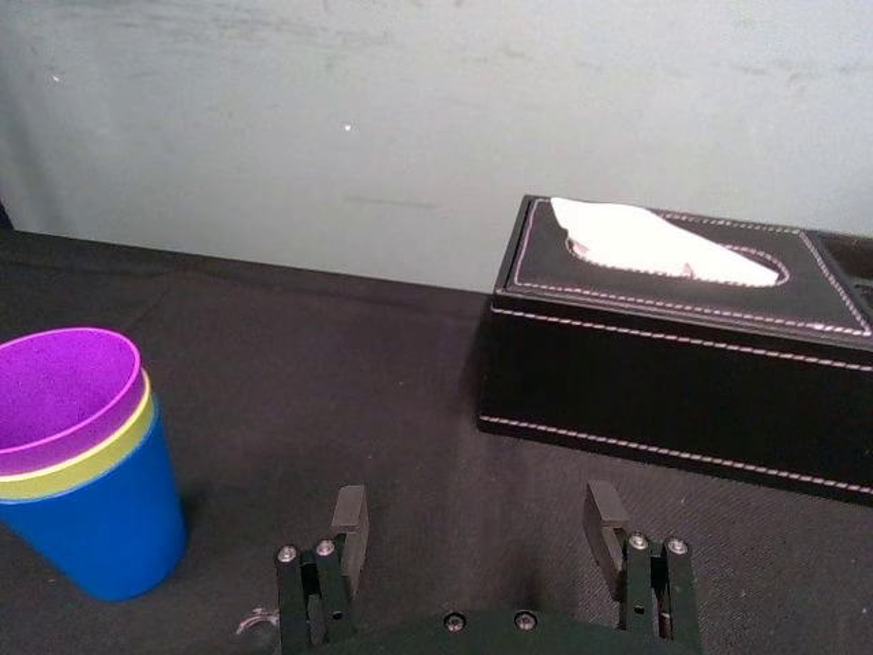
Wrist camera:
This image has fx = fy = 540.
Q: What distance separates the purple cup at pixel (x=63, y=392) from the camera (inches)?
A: approx. 8.4 inches
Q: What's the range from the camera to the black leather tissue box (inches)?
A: approx. 9.8 inches
